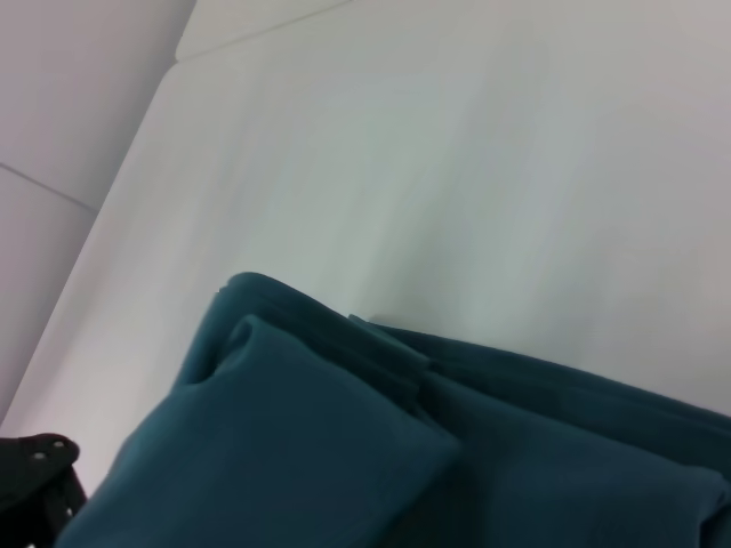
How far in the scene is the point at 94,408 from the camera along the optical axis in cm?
65.9

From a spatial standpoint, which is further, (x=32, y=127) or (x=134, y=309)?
(x=32, y=127)

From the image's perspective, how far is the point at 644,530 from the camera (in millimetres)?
230

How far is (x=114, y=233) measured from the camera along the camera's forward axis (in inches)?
32.01

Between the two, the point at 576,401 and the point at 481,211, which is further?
the point at 481,211

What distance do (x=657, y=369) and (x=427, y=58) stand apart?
11.55 inches

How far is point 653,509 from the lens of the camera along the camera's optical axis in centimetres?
23.2

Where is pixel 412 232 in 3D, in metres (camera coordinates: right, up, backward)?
(0.025, 0.028, -0.427)

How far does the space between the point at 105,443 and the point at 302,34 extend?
412 millimetres

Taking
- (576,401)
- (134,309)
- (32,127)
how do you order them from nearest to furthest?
(576,401)
(134,309)
(32,127)

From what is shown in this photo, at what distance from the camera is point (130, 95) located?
93.6 centimetres

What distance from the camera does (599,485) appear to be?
24.7 cm

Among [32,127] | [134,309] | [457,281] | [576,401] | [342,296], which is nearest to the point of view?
[576,401]

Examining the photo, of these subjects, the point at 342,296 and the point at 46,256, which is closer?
the point at 342,296

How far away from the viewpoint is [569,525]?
24.4cm

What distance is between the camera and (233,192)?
63.0 centimetres

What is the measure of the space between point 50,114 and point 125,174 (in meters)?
0.120

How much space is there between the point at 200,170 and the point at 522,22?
0.385 metres

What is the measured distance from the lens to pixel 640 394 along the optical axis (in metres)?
0.279

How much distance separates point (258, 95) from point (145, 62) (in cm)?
35.2

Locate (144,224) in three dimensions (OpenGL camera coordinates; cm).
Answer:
(-24.8, 5.8, -75.7)

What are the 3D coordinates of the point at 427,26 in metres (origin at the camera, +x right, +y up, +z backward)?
(0.040, 0.182, -0.506)

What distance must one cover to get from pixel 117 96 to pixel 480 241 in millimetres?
708
